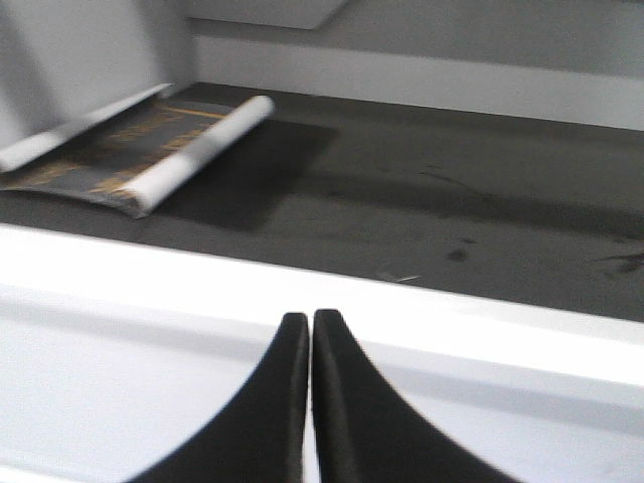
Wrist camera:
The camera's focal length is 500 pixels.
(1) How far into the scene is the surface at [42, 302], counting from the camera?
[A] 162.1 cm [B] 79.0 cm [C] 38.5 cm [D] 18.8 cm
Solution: [C] 38.5 cm
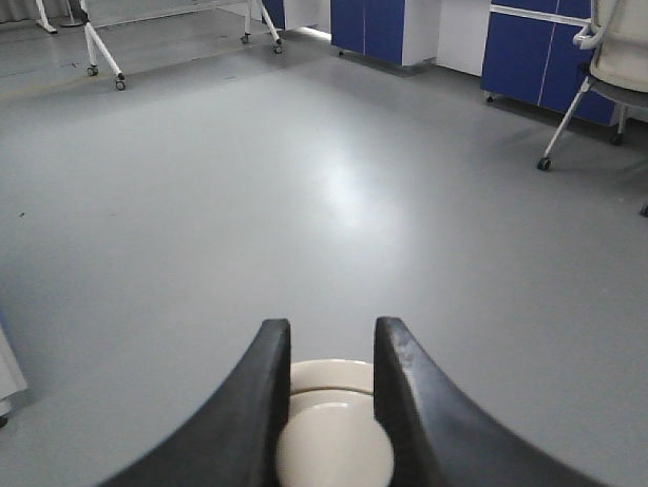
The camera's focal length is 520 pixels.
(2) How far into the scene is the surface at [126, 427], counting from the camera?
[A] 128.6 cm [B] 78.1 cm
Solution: [A] 128.6 cm
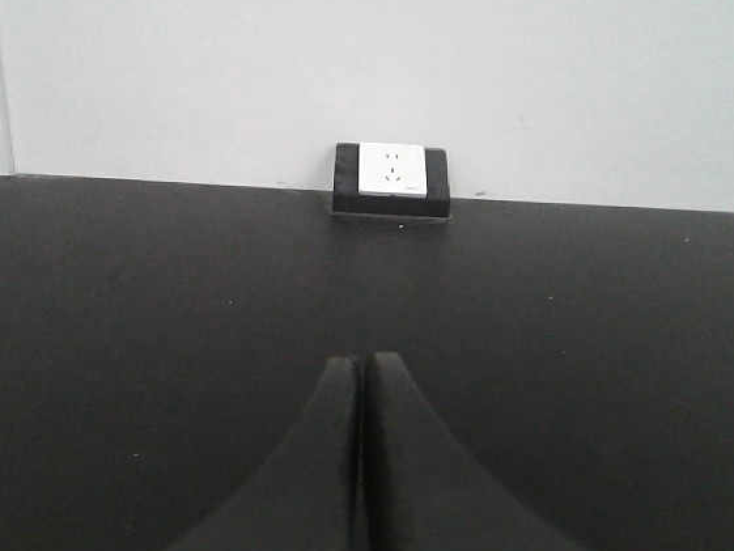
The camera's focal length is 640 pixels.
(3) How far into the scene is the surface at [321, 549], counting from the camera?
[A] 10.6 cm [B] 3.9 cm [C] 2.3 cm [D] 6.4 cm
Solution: [D] 6.4 cm
